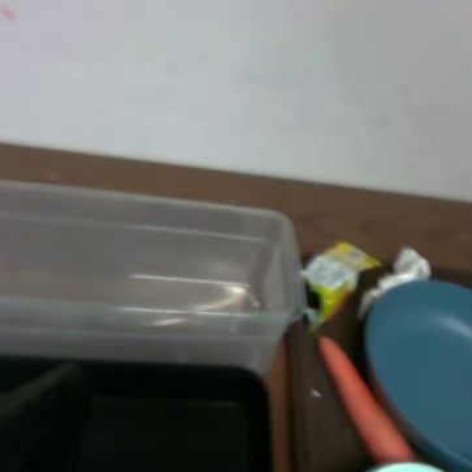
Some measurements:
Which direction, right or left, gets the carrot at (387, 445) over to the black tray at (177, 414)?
left

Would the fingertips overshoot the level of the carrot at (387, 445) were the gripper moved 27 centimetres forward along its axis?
Yep

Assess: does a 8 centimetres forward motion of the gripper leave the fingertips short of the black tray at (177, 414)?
Yep

